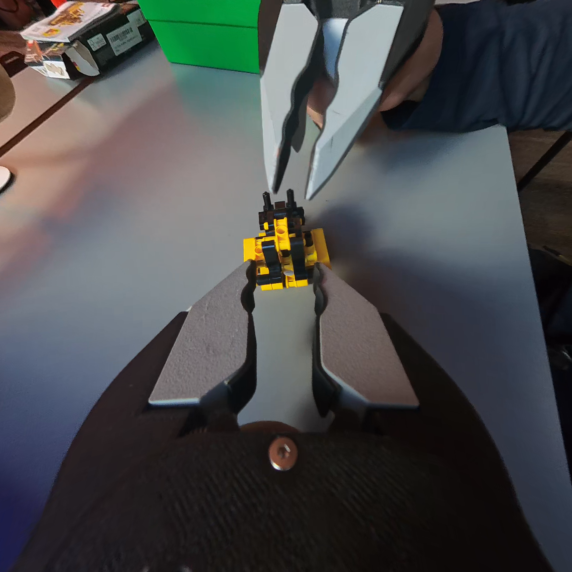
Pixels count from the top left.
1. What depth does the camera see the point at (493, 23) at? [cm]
20.8 centimeters.
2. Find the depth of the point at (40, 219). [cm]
24.6 centimeters.
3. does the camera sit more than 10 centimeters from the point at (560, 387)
Yep.
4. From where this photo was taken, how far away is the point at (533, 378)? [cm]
14.6 centimeters.
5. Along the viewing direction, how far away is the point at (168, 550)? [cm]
3.8 centimeters.
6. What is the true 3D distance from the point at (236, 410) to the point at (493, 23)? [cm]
35.6 centimeters.
